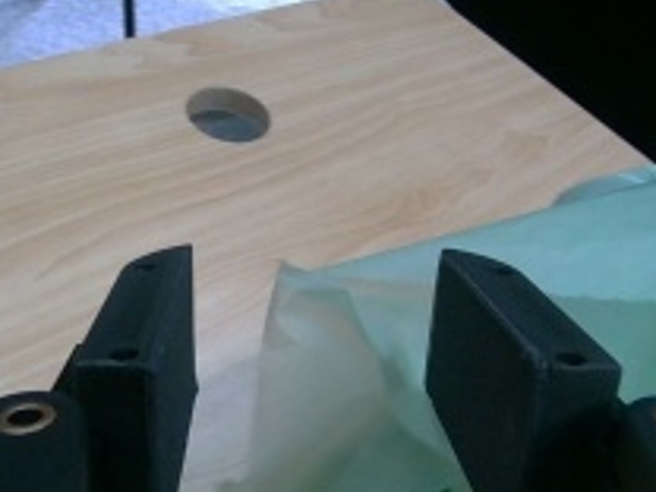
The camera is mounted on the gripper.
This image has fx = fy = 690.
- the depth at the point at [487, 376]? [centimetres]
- 8.8 cm
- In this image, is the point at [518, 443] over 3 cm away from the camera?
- yes
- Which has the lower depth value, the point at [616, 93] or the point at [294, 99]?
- the point at [294, 99]
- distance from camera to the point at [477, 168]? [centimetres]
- 43.3 cm
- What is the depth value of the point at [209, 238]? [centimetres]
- 33.2 cm
